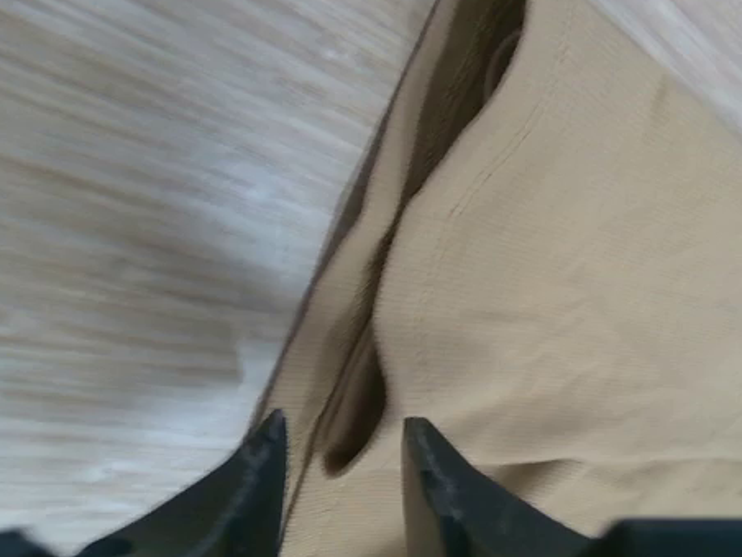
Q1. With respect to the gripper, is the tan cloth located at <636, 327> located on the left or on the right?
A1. Right

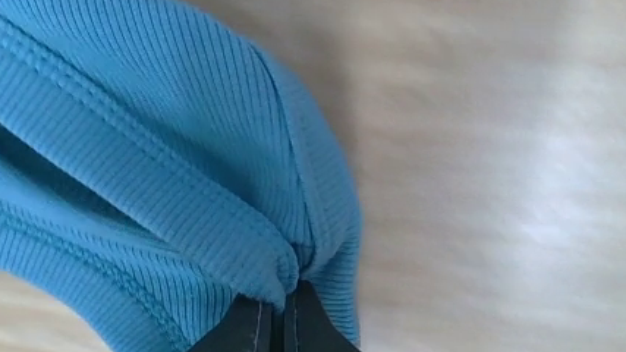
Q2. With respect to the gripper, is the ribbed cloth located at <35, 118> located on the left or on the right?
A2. Left

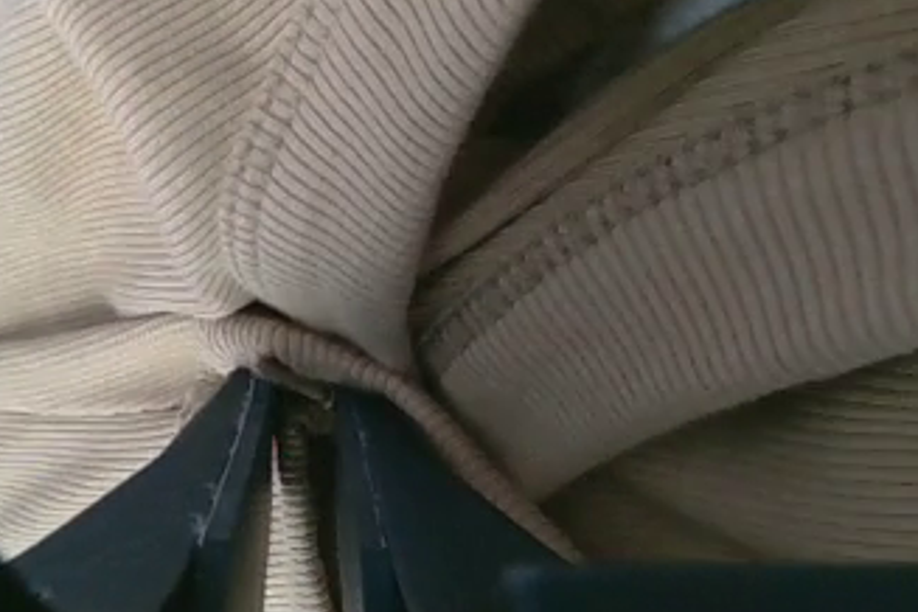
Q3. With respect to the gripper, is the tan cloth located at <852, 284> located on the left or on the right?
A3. Right

